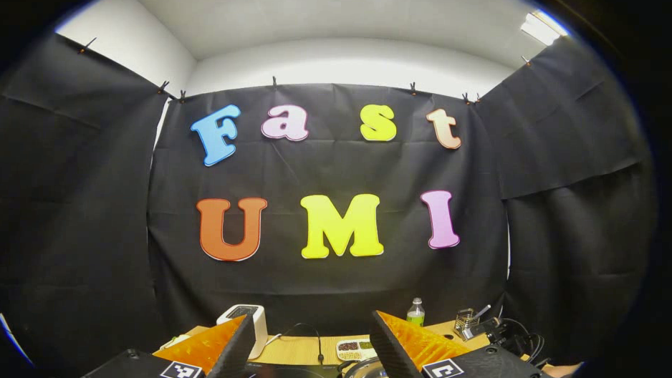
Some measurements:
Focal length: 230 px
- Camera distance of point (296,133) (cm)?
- about 103.9 cm
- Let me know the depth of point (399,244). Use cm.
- about 88.6 cm
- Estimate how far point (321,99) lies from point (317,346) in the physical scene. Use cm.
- about 124.3 cm
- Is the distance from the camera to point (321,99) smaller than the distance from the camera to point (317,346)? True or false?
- false
